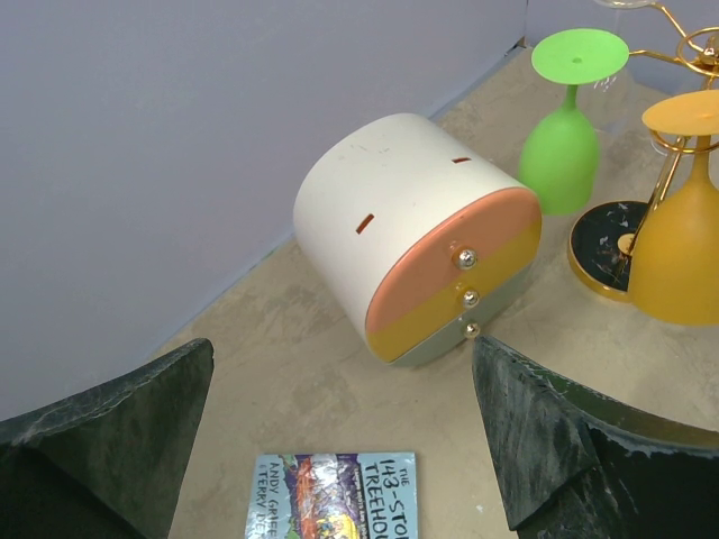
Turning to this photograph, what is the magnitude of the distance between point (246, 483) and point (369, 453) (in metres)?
0.16

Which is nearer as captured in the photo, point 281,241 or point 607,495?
point 607,495

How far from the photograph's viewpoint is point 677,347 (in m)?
0.52

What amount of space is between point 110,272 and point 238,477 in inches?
12.48

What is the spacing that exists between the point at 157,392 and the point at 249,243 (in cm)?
62.3

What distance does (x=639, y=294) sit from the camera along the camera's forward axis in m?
0.38

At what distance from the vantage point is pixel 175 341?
0.69m

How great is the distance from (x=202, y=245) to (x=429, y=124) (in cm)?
37.6

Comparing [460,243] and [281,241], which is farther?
[281,241]

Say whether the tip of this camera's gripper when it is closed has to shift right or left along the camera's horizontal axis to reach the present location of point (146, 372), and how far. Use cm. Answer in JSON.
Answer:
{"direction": "left", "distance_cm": 4.7}

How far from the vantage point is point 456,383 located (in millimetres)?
554

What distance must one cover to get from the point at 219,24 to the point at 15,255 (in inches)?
13.88

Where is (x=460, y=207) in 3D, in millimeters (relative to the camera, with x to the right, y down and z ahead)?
(83, -58, 381)

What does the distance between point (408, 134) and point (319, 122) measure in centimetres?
26.3

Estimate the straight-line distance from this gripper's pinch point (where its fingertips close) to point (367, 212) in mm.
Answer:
276

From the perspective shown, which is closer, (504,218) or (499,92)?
(504,218)

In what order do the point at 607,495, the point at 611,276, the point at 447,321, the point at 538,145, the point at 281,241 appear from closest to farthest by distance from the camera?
the point at 607,495 → the point at 538,145 → the point at 447,321 → the point at 611,276 → the point at 281,241

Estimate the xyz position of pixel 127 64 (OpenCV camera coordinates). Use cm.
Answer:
(-25.4, -22.3, 46.2)

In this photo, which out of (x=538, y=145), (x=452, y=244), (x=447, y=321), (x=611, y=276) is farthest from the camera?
(x=611, y=276)

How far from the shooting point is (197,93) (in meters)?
0.53

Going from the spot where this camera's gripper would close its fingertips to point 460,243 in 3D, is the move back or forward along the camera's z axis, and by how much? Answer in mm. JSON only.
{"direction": "forward", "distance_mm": 249}

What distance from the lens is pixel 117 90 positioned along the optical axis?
469 millimetres

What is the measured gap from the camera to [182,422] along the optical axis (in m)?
0.12

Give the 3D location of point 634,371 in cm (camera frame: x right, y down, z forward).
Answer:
(32.0, 11.6, 51.5)

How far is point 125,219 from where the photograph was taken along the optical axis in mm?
551

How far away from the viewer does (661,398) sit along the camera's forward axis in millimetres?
494

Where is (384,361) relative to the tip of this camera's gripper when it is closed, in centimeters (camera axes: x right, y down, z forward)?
(3.0, 7.1, 33.2)
